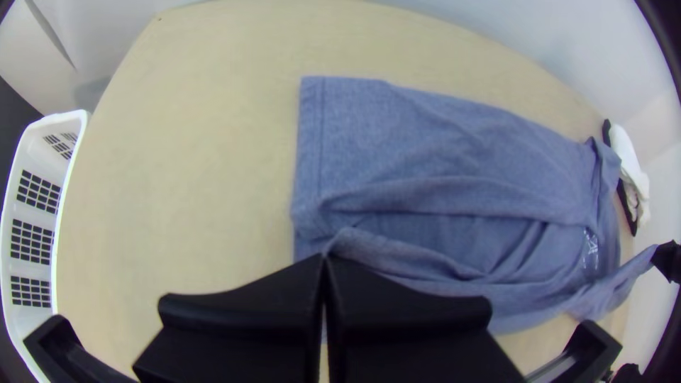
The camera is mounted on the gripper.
[request] between the point at (459, 267) and the point at (415, 90) which is further from camera
(A) the point at (415, 90)
(B) the point at (459, 267)
[reply] A
[request] What's the camera's distance to the point at (220, 87)?
(A) 49.3 centimetres
(B) 23.1 centimetres
[reply] B
[request] Estimate, in the real 3D scene, the distance from the point at (428, 130) to the point at (220, 87).
(A) 10.4 centimetres
(B) 22.2 centimetres
[reply] B
[request] Along the viewing direction, how far away is the point at (380, 140)?
(A) 11.0 centimetres
(B) 21.9 centimetres
[reply] B
